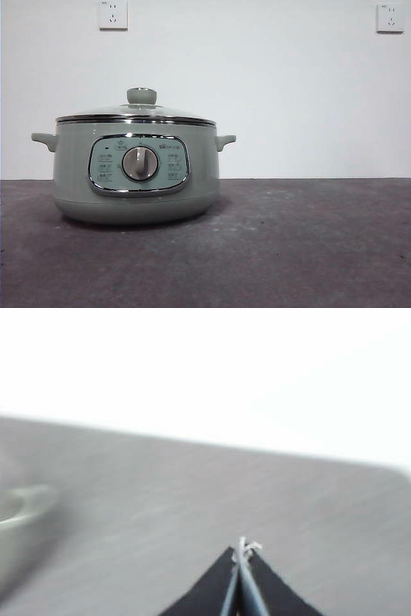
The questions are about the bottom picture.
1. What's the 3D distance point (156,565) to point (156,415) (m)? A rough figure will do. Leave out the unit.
0.40
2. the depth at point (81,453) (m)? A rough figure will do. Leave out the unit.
0.83
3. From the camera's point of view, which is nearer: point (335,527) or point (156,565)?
point (156,565)
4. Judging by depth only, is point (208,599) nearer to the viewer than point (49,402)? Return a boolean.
True
